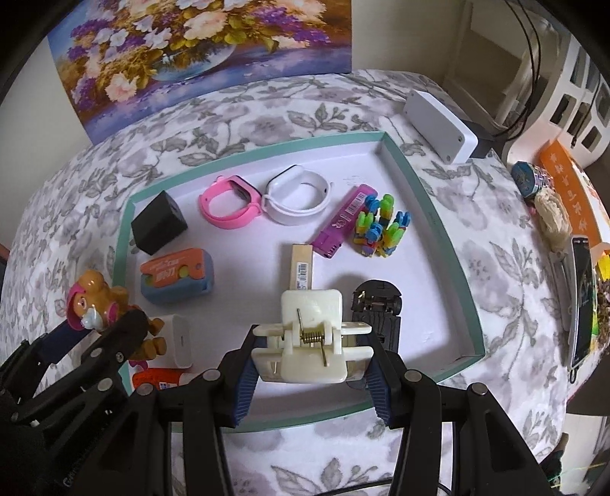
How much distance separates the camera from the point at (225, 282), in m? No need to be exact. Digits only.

0.19

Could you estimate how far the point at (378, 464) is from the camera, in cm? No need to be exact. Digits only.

13

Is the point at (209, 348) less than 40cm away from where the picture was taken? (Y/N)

Y

